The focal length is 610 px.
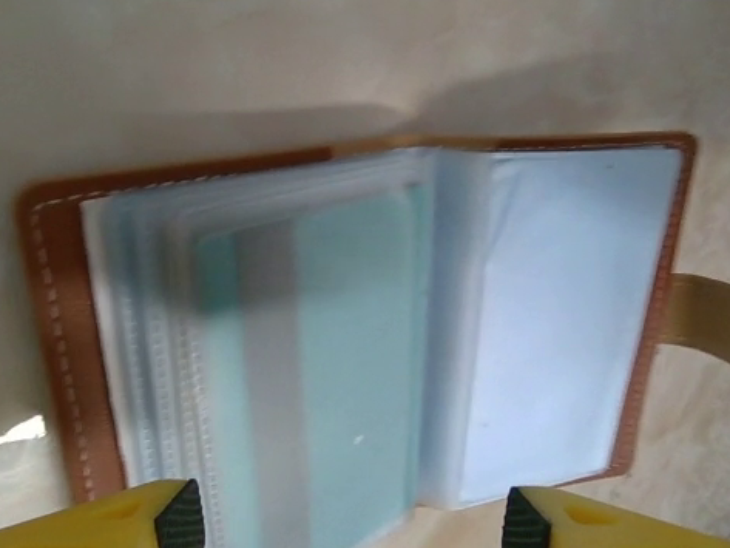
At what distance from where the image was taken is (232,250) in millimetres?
104

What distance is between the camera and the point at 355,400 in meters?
0.133

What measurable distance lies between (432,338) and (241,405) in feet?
0.167

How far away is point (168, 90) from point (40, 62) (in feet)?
0.065

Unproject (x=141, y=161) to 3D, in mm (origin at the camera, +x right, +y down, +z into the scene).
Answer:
(-37, -19, 101)

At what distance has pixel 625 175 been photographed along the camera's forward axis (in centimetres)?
14.7

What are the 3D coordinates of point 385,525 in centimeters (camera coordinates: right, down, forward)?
(0.5, 6.4, 15.3)

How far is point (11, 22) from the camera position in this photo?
8.4 cm

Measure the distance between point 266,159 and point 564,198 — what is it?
2.74 inches

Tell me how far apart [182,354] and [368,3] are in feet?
0.250

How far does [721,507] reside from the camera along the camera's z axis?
43.0 cm

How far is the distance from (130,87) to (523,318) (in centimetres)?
10.1

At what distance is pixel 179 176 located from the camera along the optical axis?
0.105 m

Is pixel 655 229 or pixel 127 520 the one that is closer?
pixel 127 520

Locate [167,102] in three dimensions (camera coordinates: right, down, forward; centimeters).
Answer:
(-3.3, -2.8, 10.1)

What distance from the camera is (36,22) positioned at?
86mm

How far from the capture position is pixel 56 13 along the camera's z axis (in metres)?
0.087

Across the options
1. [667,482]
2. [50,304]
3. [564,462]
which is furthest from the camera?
[667,482]

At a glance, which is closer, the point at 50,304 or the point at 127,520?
the point at 127,520

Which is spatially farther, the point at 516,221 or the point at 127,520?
the point at 516,221

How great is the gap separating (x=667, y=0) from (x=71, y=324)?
0.631ft

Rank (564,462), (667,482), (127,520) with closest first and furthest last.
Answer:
(127,520), (564,462), (667,482)

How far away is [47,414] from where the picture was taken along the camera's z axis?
102 millimetres
